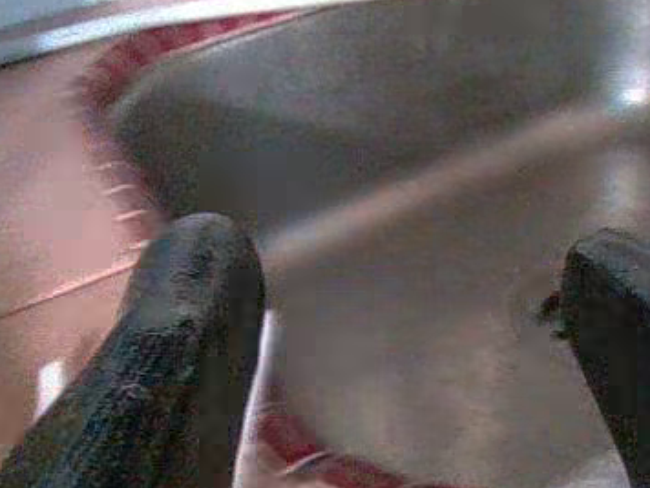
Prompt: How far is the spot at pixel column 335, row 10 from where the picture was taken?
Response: 391 millimeters.

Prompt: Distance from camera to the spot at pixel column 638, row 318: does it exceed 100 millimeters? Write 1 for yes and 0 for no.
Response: 0

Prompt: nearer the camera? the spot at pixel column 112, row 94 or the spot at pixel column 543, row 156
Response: The spot at pixel column 112, row 94.

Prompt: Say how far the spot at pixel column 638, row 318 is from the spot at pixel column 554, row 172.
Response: 413 millimeters.

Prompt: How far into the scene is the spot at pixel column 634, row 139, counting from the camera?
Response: 487 millimeters.

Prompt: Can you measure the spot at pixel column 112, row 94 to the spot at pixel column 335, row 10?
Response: 126 millimeters.

